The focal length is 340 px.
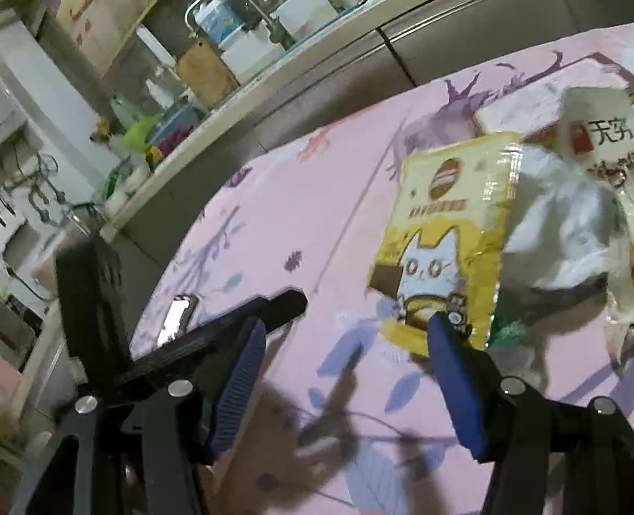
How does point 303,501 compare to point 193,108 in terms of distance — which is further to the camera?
point 193,108

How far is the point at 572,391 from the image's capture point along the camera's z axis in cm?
11.7

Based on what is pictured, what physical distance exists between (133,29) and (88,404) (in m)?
1.61

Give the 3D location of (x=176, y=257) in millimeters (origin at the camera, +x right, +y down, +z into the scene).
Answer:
(-307, 2, 688)

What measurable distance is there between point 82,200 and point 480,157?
1881 mm

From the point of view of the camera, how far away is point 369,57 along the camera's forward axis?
22.26 inches

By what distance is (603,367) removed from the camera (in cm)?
11.0

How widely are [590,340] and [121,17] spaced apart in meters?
1.72

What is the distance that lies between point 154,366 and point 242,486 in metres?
0.15

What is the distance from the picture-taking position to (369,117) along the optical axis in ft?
1.54

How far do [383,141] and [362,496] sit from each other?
0.37 meters

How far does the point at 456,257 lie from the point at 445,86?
0.35m

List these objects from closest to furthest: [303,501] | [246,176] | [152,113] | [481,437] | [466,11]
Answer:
1. [481,437]
2. [303,501]
3. [466,11]
4. [246,176]
5. [152,113]

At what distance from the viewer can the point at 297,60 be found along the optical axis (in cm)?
59.8

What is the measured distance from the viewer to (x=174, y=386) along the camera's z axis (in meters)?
0.08

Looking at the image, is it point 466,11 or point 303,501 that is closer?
point 303,501

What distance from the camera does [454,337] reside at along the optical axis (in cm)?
9.8

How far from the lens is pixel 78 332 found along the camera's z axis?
14.2 cm

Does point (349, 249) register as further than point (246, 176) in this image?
No

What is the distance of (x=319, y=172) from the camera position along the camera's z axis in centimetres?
45.5

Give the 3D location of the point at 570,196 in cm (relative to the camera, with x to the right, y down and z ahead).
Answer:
(10.7, -2.5, 11.0)

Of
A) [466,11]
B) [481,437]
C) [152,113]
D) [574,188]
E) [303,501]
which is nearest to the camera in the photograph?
[481,437]

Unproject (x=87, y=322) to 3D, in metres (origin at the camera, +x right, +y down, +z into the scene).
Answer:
(-0.122, 0.036, 0.145)
